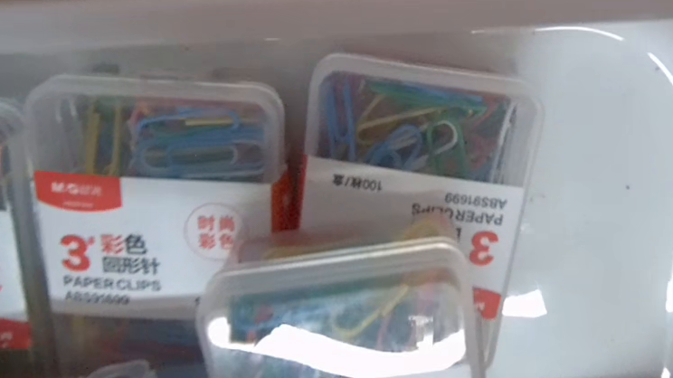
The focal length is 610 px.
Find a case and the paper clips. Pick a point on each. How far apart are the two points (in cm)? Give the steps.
Case: at (348, 326), depth ≈ 11.8 cm
Paper clips: at (152, 185), depth ≈ 12.9 cm
Offset in the image plane ≈ 4.9 cm
Depth offset = 12.9 - 11.8 = 1.1 cm
Distance = √(offset in the image plane² + depth offset²) = √(4.9² + 1.1²) = 5.0 cm
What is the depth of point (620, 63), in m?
0.15
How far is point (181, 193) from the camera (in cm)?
12.9
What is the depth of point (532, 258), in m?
0.17
